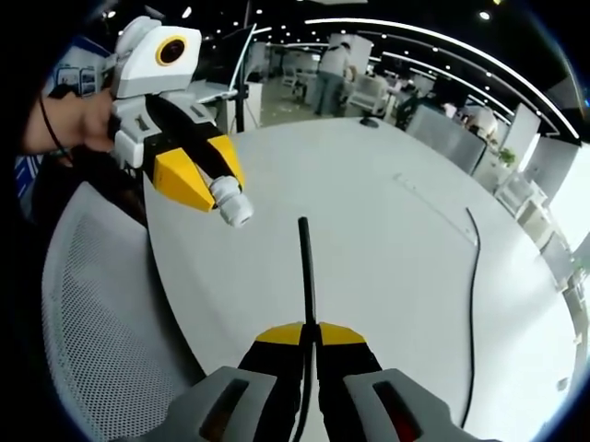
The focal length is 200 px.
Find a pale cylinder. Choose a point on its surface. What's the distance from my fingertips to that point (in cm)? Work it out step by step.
Where the fingertips would meet: at (309, 318), depth: about 12.5 cm
Pale cylinder: at (230, 202), depth: about 11.2 cm
Forward = object depth - fingertip depth = 11.2 - 12.5 = -1.3 cm
Right of the fingertips: about -4.8 cm
Down from the fingertips: about -7.8 cm
Total distance = sqrt(forward^2 + right^2 + down^2) = sqrt((-1.3)^2 + (-4.8)^2 + (-7.8)^2) = 9.3 cm
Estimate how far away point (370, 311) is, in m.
0.24
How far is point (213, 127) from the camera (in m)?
0.13
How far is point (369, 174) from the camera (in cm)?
48.3
